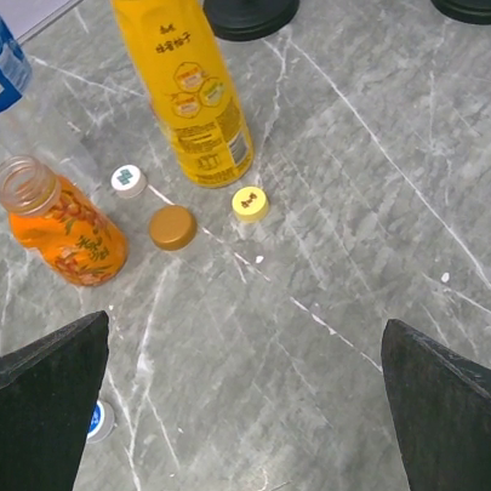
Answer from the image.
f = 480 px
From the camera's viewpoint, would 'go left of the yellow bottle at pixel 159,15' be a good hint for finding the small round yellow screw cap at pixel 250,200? No
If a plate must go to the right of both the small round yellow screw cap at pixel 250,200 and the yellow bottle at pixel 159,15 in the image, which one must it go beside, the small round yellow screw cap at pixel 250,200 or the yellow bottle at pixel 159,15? The small round yellow screw cap
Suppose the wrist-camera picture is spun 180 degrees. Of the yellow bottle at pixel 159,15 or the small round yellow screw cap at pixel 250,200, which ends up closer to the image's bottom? The yellow bottle
